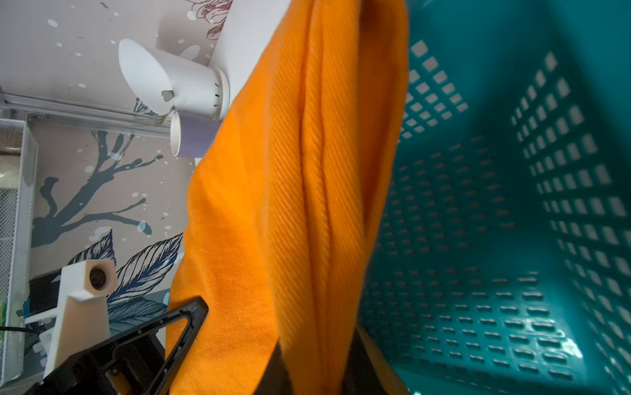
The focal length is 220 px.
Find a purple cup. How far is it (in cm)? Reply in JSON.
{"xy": [194, 129], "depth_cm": 41.9}
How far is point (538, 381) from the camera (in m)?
0.15
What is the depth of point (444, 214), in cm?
19.7
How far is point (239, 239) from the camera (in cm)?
18.0
